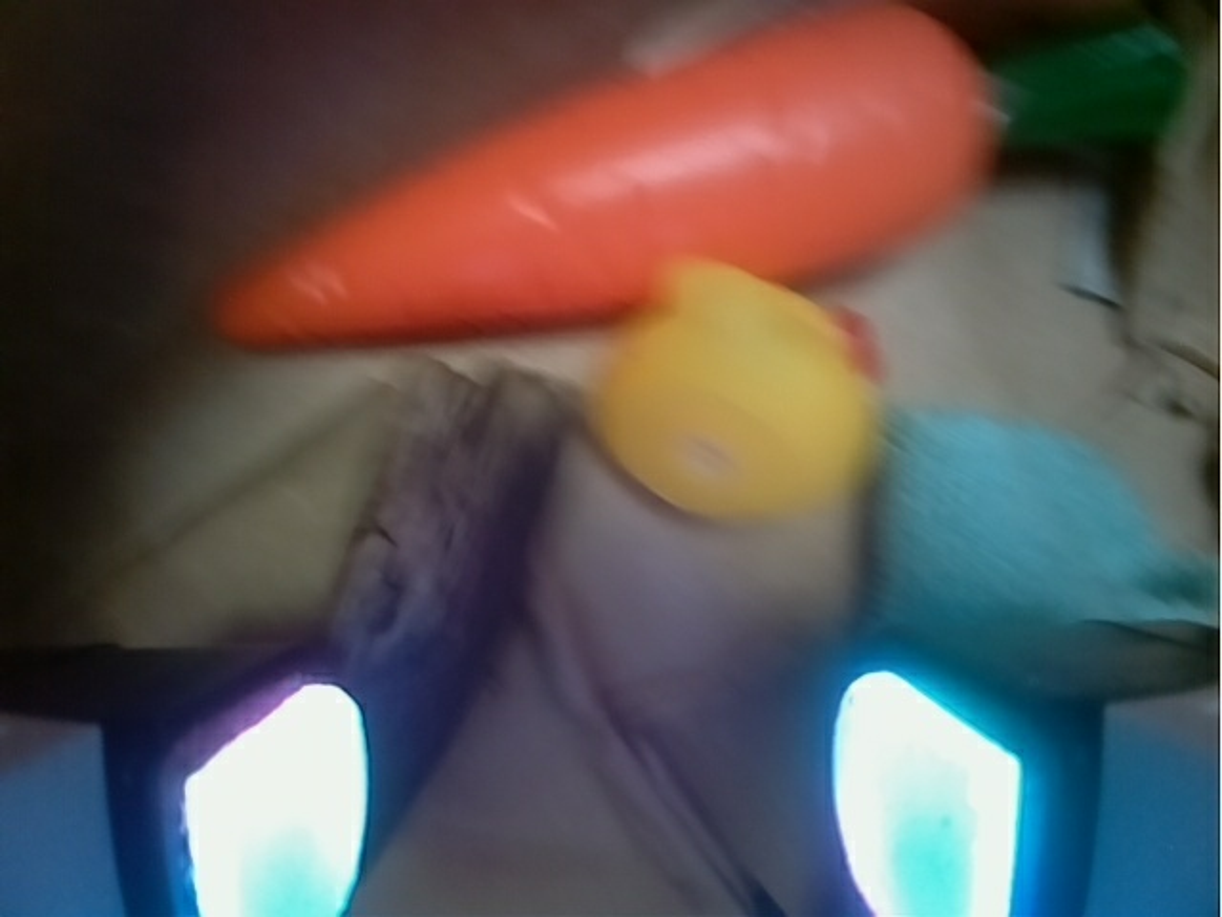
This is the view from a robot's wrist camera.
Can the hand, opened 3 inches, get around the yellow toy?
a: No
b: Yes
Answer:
b
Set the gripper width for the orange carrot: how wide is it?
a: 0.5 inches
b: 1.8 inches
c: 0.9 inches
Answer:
c
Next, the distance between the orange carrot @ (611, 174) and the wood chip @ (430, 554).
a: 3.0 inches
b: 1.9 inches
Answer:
b
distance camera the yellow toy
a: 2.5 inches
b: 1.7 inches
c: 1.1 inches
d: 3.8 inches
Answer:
a
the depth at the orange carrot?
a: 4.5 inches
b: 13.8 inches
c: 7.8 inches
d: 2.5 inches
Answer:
d
